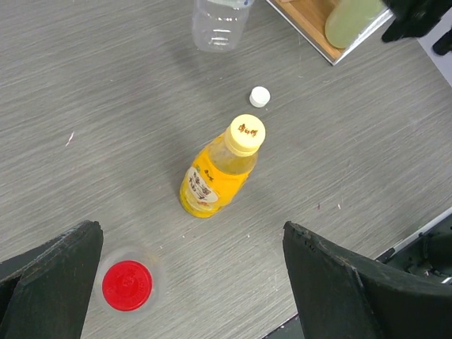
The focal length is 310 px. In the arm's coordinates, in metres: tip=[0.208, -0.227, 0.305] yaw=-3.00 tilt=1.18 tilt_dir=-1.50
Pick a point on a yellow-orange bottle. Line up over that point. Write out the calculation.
Yellow-orange bottle: pixel (214, 178)
Spot straight below the gripper: (160, 266)
Gap right in the picture ≈ 0.042 m
Gap up in the picture ≈ 0.074 m
Picture right, in the arm's axes = (cos(yaw), sin(yaw)) = (cos(-3.00), sin(-3.00)) = (-0.990, -0.141)
Picture up, in the arm's axes = (-sin(yaw), cos(yaw)) = (0.141, -0.990)
Move = gap right * picture right + gap up * picture up = 0.042 * (-0.990, -0.141) + 0.074 * (0.141, -0.990) = (-0.031, -0.079) m
Goal = tip + move = (0.208, -0.227) + (-0.031, -0.079) = (0.177, -0.306) m
Length of the move = sqrt((-0.031)^2 + (-0.079)^2) = 0.085 m
Lined up before moving (within 0.02 m)? 0.085 >= 0.02, so no
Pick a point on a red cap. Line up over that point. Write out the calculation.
Red cap: pixel (127, 285)
Spot straight below the gripper: (160, 266)
Gap right in the picture ≈ -0.041 m
Gap up in the picture ≈ -0.024 m
Picture right, in the arm's axes = (cos(yaw), sin(yaw)) = (cos(-3.00), sin(-3.00)) = (-0.990, -0.141)
Picture up, in the arm's axes = (-sin(yaw), cos(yaw)) = (0.141, -0.990)
Move = gap right * picture right + gap up * picture up = -0.041 * (-0.990, -0.141) + (-0.024) * (0.141, -0.990) = (0.037, 0.030) m
Goal = tip + move = (0.208, -0.227) + (0.037, 0.030) = (0.245, -0.197) m
Length of the move = sqrt(0.037^2 + 0.030^2) = 0.048 m
Lined up before moving (within 0.02 m)? 0.048 >= 0.02, so no
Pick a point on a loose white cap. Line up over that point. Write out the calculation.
Loose white cap: pixel (260, 97)
Spot straight below the gripper: (160, 266)
Gap right in the picture ≈ 0.150 m
Gap up in the picture ≈ 0.264 m
Picture right, in the arm's axes = (cos(yaw), sin(yaw)) = (cos(-3.00), sin(-3.00)) = (-0.990, -0.141)
Picture up, in the arm's axes = (-sin(yaw), cos(yaw)) = (0.141, -0.990)
Move = gap right * picture right + gap up * picture up = 0.150 * (-0.990, -0.141) + 0.264 * (0.141, -0.990) = (-0.111, -0.283) m
Goal = tip + move = (0.208, -0.227) + (-0.111, -0.283) = (0.097, -0.510) m
Length of the move = sqrt((-0.111)^2 + (-0.283)^2) = 0.304 m
Lined up before moving (within 0.02 m)? 0.304 >= 0.02, so no
